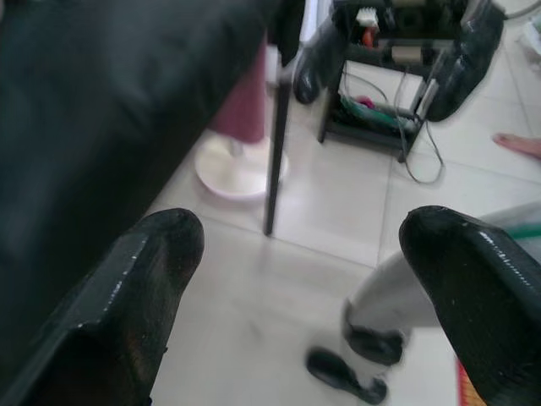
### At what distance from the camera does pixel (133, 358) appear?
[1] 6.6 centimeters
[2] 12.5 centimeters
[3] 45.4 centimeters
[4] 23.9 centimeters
[1]

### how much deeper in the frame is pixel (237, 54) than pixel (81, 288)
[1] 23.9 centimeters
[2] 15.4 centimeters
[1]

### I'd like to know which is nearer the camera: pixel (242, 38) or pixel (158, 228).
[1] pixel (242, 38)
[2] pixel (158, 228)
[2]

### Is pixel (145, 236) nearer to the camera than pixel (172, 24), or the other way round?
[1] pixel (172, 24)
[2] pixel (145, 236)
[2]

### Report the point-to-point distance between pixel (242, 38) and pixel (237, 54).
1.7 centimeters

